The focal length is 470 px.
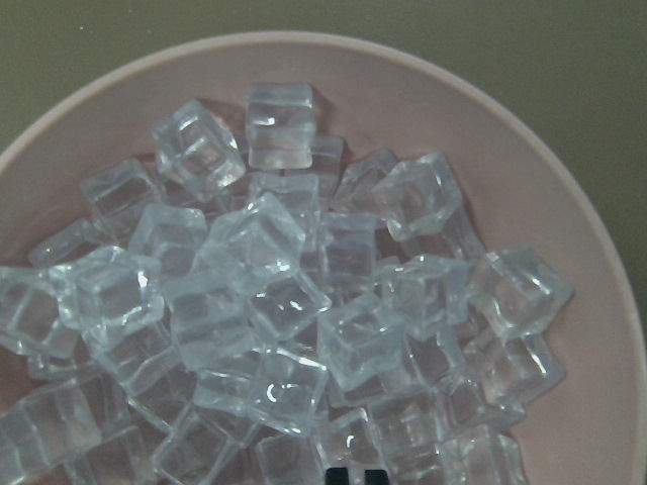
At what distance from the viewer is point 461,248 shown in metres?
0.184

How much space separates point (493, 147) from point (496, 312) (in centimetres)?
5.9

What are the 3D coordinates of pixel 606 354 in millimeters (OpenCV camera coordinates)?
(94, 36, 156)

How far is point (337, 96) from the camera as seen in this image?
0.165m

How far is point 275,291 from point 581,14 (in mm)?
223

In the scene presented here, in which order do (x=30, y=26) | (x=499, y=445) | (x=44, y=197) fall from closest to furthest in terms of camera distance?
(x=44, y=197) → (x=499, y=445) → (x=30, y=26)

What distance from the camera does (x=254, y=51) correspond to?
142 millimetres

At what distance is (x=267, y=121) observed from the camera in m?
0.165

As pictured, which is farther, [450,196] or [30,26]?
[30,26]

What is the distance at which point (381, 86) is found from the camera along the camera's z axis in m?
0.155

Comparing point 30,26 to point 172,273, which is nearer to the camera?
point 172,273

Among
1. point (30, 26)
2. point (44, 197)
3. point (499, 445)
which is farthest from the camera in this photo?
point (30, 26)

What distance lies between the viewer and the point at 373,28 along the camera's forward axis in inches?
9.45

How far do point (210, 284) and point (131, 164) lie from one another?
0.049 m

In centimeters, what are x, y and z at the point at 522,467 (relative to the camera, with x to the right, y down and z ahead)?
(7.2, 8.0, 17.0)

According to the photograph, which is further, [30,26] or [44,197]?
[30,26]

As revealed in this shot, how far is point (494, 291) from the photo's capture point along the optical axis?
17.0 cm

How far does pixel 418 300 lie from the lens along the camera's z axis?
171 millimetres

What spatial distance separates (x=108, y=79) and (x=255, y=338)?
0.091m

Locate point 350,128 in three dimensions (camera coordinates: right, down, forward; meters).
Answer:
(0.010, -0.045, 0.180)

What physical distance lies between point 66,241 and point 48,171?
0.026 meters

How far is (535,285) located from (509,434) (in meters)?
0.059

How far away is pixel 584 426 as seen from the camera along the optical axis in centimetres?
16.0
